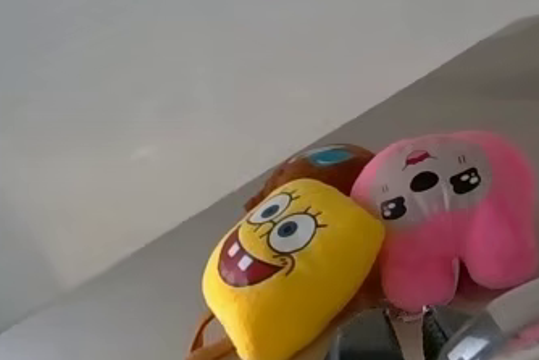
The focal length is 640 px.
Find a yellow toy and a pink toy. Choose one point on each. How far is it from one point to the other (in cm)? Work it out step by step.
Yellow toy: at (296, 260), depth ≈ 28.6 cm
Pink toy: at (451, 192), depth ≈ 29.3 cm
Offset in the image plane ≈ 7.7 cm
Depth offset = 29.3 − 28.6 = 0.7 cm
Straight-line distance = √(offset in the image plane² + depth offset²) = √(7.7² + 0.7²) = 7.7 cm
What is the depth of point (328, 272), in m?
0.286
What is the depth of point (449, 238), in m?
0.292
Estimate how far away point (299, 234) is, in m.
0.291
